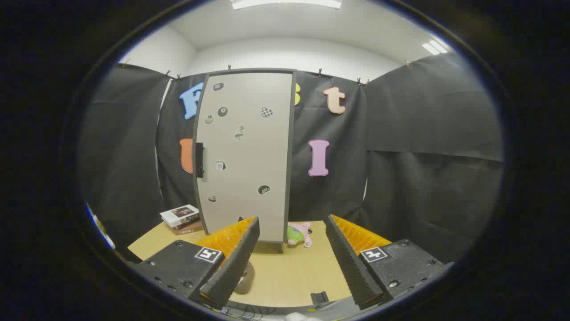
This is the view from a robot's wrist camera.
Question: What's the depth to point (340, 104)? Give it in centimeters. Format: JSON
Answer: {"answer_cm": 119.2}

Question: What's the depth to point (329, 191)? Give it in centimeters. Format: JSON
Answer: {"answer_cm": 126.1}

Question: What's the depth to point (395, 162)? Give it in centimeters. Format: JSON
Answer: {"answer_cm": 87.1}

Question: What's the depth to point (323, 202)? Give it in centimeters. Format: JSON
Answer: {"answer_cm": 126.4}

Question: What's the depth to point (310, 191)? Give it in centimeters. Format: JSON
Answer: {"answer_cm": 124.6}

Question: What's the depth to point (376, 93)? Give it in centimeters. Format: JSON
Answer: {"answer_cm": 100.1}

